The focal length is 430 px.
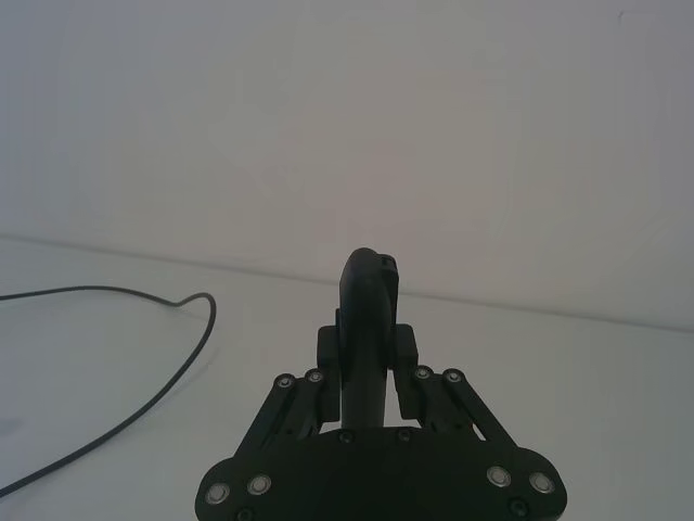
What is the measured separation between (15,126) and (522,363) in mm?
686

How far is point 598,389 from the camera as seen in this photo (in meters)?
0.368

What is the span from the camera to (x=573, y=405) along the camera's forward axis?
35.1cm

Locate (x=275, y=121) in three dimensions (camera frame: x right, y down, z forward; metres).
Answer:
(-0.082, -0.157, 0.478)

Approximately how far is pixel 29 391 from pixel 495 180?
46.8cm

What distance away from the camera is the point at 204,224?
56.3cm

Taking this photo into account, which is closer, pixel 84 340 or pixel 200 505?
pixel 200 505

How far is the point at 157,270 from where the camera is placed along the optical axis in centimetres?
54.3

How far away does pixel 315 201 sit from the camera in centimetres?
51.1

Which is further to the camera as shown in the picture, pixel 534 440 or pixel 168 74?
pixel 168 74

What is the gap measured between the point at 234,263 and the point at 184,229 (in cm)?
8.1

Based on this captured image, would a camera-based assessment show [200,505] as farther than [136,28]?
No

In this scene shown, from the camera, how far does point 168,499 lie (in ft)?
0.882

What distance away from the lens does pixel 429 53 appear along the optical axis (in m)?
0.412

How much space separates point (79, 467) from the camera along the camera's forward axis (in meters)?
0.285

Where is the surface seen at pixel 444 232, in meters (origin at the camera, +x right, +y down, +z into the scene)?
(0.109, -0.032, 0.490)

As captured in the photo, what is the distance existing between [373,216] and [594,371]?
27.4 centimetres

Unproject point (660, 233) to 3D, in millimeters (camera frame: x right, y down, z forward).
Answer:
(320, -27, 433)

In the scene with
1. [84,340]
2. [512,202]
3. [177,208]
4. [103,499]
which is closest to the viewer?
[103,499]

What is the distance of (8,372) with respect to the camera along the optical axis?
0.360m

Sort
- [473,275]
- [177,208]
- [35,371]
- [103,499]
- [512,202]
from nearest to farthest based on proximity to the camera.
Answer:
[103,499], [35,371], [512,202], [473,275], [177,208]

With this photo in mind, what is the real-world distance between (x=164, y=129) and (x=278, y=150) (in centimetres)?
14.7

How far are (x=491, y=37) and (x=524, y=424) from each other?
342 millimetres
